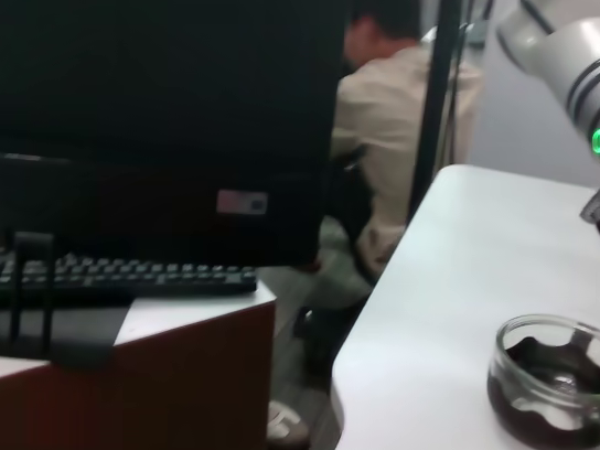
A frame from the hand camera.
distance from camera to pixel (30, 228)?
72.2 cm
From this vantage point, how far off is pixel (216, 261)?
76.1 cm
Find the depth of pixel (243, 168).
70.7 cm
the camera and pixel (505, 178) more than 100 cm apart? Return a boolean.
False
